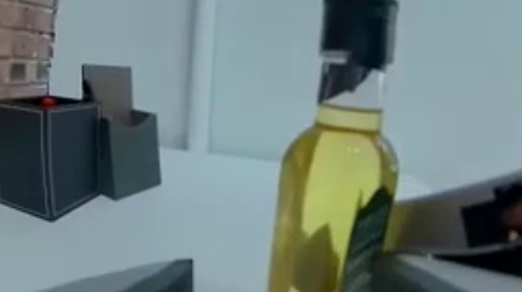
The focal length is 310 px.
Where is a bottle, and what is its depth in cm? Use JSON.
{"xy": [330, 225], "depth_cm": 11.0}
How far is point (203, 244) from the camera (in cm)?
28.0
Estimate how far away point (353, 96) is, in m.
0.12
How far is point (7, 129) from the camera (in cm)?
25.6
